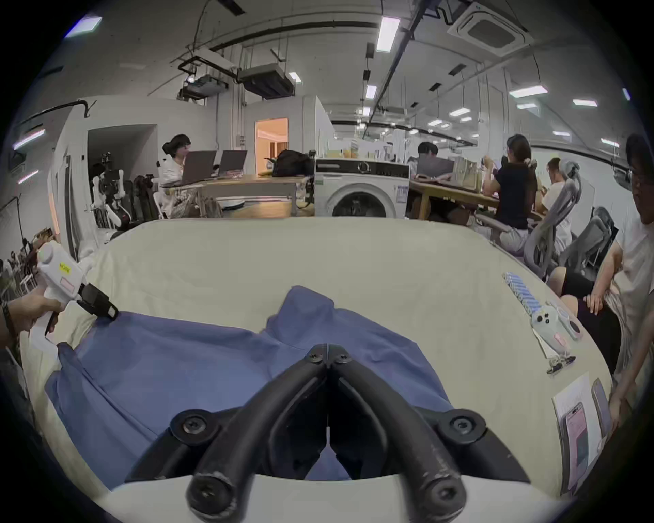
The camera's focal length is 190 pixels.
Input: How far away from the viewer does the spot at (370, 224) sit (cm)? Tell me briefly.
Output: Roughly 78.5 cm.
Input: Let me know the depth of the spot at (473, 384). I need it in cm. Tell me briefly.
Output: 17.3 cm from the camera.
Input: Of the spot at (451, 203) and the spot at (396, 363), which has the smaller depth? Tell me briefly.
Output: The spot at (396, 363), I think.
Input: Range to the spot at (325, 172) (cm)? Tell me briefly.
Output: Around 108.1 cm.
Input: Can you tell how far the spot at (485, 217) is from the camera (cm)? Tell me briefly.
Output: About 85.2 cm.
